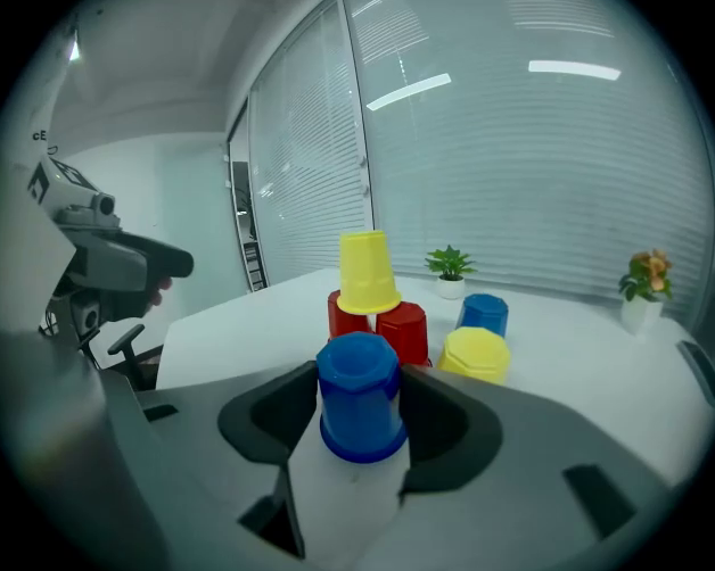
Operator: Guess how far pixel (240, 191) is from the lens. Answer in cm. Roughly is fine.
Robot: 177 cm
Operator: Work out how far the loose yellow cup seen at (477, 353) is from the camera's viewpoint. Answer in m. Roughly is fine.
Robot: 0.10 m
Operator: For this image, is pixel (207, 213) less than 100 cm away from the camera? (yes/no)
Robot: no
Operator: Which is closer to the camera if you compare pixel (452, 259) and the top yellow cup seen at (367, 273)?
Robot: the top yellow cup seen at (367, 273)
